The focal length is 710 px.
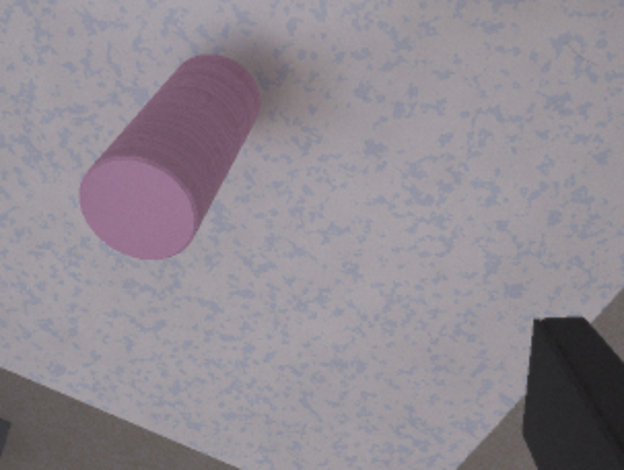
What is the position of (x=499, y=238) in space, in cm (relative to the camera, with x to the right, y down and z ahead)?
(7.7, 0.1, 29.1)

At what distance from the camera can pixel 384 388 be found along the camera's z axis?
350 millimetres

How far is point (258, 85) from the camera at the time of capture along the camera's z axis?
0.269 m

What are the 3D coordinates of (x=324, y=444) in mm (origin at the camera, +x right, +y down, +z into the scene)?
(7, 109, 379)

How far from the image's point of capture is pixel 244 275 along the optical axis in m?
0.324

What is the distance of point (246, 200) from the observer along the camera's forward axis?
301 mm

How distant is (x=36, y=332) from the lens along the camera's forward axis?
36.7 cm

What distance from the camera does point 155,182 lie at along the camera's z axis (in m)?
0.200

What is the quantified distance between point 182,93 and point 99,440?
4.254 ft

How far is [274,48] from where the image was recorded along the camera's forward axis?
26.0 centimetres

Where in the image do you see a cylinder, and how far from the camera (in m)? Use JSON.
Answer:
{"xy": [171, 159], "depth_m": 0.202}

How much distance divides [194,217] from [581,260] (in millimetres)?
168

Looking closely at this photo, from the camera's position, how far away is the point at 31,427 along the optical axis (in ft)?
4.627
